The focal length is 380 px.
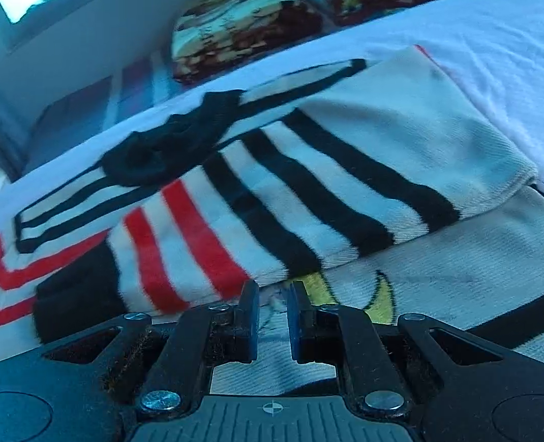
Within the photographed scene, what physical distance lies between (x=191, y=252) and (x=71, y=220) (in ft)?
0.529

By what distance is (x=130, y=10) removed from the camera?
1.437 meters

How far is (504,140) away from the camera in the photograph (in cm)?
20.1

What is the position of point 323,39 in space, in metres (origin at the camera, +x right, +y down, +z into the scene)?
(0.061, -0.216, 0.410)

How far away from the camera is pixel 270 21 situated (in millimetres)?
1055

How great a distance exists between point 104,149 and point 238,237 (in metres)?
0.242

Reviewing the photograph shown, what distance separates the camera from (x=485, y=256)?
16.9cm

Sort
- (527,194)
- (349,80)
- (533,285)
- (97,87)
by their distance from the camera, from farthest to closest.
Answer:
(97,87) > (349,80) > (527,194) > (533,285)

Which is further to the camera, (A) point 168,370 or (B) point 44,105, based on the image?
(B) point 44,105

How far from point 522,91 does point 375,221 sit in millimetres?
192

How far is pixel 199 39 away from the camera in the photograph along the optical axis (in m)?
1.070

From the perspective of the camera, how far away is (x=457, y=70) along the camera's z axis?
29.3 centimetres

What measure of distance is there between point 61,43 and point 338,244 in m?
1.784

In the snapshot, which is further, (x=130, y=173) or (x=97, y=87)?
(x=97, y=87)

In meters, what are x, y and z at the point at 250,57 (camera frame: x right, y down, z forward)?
(-0.067, -0.513, 1.111)

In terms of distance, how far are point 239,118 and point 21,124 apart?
1.747 m

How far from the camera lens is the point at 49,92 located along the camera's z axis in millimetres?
1525

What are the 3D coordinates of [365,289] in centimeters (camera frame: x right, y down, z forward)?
(4.7, 3.5, 18.5)

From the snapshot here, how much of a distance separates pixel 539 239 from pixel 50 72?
191.1 centimetres

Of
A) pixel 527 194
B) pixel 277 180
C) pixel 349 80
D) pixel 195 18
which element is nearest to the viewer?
pixel 527 194

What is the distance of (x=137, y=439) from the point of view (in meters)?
0.048

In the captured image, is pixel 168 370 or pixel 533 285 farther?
pixel 533 285

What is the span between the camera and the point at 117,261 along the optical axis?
0.246m
